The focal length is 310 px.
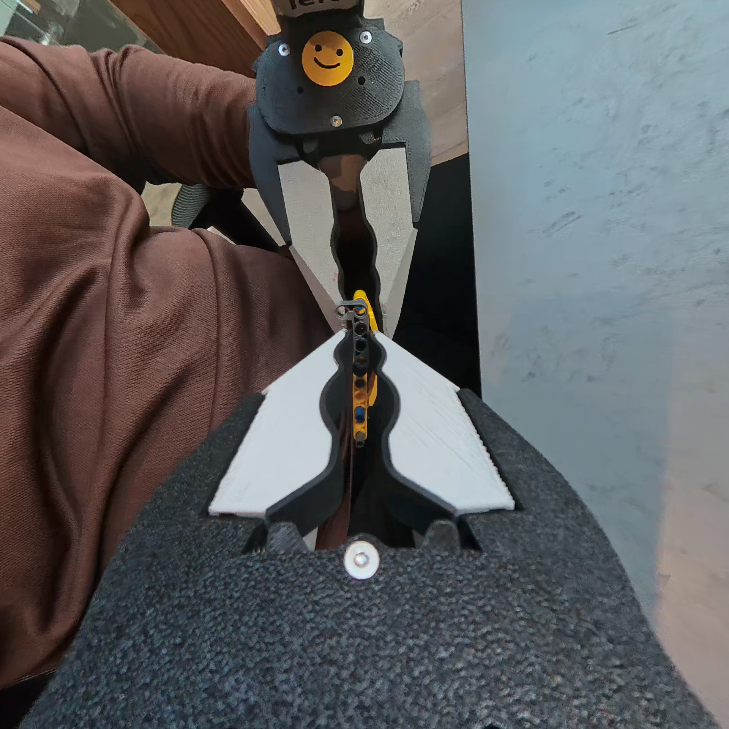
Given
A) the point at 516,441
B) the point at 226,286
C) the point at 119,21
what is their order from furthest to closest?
the point at 119,21 > the point at 226,286 > the point at 516,441

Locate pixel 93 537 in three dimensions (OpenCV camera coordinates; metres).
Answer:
(-0.148, 0.094, 0.167)

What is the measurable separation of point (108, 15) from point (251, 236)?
4475mm

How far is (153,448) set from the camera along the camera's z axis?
0.179 metres

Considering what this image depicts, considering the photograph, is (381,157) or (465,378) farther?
(465,378)

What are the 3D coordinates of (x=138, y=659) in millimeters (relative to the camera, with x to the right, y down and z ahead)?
(-30, 40, 41)

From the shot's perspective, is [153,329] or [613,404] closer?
[613,404]

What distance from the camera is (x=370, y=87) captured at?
0.150 metres

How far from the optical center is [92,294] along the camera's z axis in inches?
7.56

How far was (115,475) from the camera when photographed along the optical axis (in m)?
0.169

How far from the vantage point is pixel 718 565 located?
0.081 metres

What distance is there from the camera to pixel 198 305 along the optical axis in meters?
0.205

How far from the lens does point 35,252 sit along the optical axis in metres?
0.182

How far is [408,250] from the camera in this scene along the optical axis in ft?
0.525

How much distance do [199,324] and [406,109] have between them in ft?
0.559

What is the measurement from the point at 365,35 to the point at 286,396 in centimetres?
18.0

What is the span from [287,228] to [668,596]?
0.646 feet

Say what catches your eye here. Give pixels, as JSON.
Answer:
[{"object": "mesh-backed office chair", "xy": [189, 205]}, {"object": "wood-plank floor", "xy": [426, 79]}]
